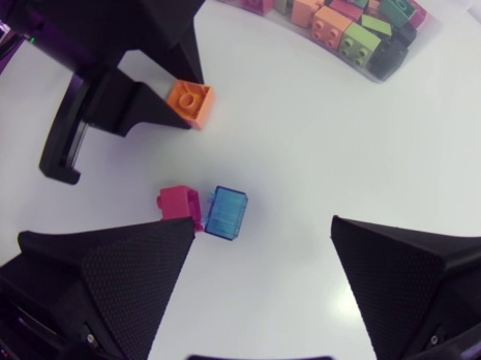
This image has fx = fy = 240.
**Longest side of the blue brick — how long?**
3.1 cm

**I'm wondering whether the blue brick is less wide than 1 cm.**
Nope

